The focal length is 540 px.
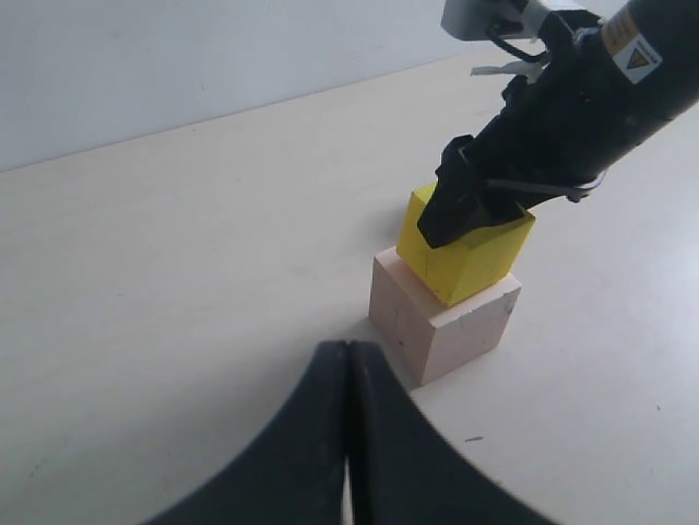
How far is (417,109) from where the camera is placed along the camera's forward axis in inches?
27.85

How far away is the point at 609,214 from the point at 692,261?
3.45 inches

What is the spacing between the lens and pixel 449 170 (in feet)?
1.005

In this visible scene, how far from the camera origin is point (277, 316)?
0.464 m

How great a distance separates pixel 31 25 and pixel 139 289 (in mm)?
272

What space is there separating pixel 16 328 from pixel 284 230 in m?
0.243

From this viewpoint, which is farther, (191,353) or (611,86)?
(191,353)

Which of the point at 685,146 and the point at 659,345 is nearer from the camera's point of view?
the point at 659,345

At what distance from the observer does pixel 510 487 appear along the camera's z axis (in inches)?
14.63

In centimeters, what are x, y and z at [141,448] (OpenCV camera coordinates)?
(-14.5, 14.8, 38.1)

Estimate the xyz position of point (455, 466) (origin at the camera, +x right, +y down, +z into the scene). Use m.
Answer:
(0.014, 0.030, 0.072)

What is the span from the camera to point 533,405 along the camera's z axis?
41.6 cm

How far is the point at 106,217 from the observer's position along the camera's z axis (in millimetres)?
543

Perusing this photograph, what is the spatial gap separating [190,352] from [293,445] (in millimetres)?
385

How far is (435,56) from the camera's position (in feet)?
2.625

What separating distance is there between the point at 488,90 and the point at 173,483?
2.027ft

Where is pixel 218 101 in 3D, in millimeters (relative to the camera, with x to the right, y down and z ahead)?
(-158, -168, 663)

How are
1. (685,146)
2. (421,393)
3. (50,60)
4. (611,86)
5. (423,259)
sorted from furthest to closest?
(685,146)
(50,60)
(421,393)
(423,259)
(611,86)

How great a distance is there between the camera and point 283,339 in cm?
44.8

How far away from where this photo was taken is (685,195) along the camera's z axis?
1.971 feet

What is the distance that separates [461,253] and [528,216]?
0.170 ft

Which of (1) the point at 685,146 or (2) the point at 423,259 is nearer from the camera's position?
(2) the point at 423,259

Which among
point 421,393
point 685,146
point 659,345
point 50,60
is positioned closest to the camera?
point 421,393
